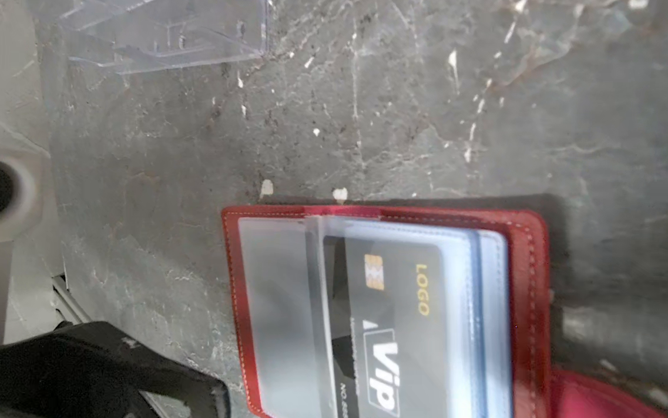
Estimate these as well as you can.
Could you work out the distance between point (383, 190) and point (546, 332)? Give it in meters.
0.069 meters.
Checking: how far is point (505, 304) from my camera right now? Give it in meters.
0.101 meters.
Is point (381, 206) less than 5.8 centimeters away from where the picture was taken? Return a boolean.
False
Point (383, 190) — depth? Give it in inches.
5.6 inches.
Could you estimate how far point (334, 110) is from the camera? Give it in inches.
6.1 inches.
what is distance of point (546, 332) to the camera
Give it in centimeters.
9.7 centimeters.
